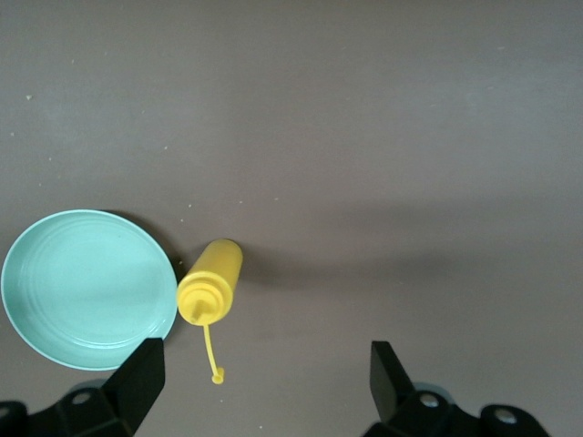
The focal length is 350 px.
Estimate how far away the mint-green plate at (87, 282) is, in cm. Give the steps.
Physical span: about 19.6 cm
Edges: (17, 332), (157, 244)
Span in the image = sqrt((157 - 17)^2 + (332 - 244)^2) = 165 px
Distance = focal length * physical span / span in the image = 350 * 19.6 / 165 = 41.6 cm
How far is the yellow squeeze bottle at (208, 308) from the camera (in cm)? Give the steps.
Physical span: about 4.1 cm
Edges: (178, 304), (227, 312)
Span in the image = sqrt((227 - 178)^2 + (312 - 304)^2) = 50 px
Distance = focal length * physical span / span in the image = 350 * 4.1 / 50 = 28.7 cm
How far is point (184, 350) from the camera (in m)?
0.46
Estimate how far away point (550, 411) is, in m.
0.51
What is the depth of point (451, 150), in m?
0.43
